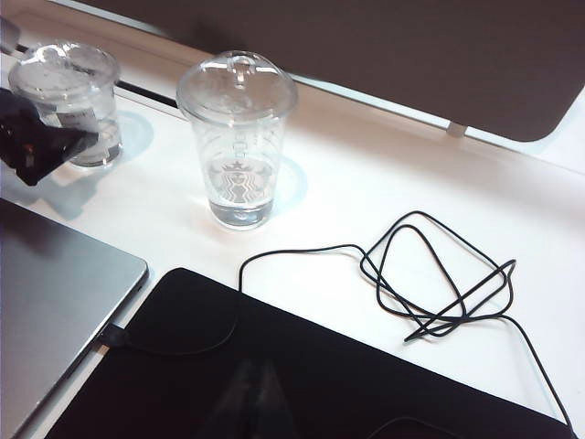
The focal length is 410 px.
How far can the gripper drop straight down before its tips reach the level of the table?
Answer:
I'd estimate 0.237 m.
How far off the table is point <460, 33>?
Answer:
It's 0.134 m up.
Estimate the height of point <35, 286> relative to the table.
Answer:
It's 0.020 m up.
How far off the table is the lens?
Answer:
It's 0.335 m up.
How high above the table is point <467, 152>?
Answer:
It's 0.000 m up.
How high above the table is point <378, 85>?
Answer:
Its height is 0.041 m.
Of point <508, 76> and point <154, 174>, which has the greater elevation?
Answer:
Point <508, 76> is higher.
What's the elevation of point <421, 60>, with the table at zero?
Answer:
Its height is 0.092 m.
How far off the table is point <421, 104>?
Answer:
Its height is 0.035 m.
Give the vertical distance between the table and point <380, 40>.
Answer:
It's 0.101 m up.
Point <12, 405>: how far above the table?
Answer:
Its height is 0.020 m.
